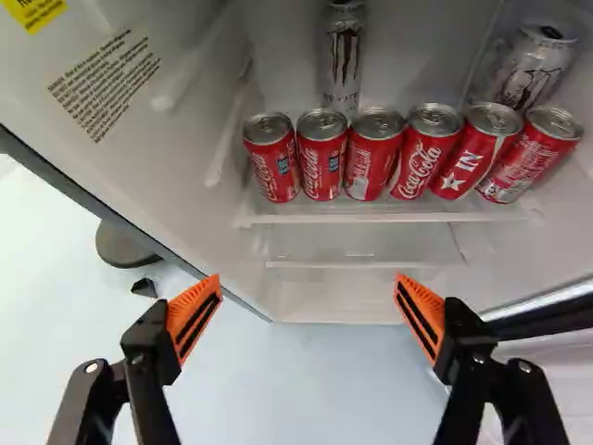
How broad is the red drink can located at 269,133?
50 mm
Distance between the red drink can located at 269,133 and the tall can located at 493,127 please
223 mm
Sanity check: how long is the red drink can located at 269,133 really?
107 mm
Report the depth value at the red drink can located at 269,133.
234 mm
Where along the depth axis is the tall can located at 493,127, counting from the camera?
213 mm
